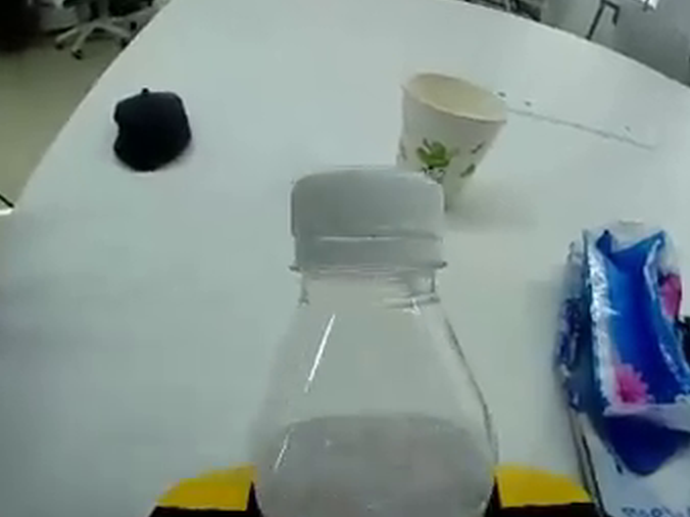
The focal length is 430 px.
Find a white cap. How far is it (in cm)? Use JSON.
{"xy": [380, 215], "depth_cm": 7.8}
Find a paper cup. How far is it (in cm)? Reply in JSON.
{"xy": [452, 127], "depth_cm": 26.1}
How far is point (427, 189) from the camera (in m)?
0.080
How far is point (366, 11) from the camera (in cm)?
64.6
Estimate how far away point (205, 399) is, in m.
0.193
